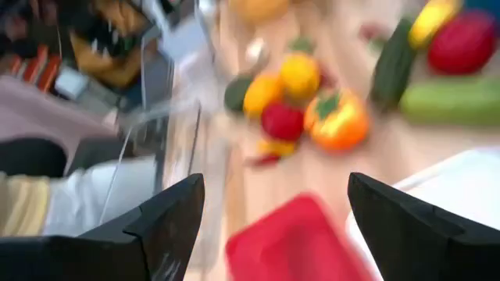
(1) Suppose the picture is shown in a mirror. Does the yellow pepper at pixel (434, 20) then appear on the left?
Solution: Yes
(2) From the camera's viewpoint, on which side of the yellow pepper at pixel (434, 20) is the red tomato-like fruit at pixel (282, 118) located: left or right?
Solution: Left
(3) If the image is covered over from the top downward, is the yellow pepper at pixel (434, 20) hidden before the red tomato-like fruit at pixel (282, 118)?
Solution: Yes
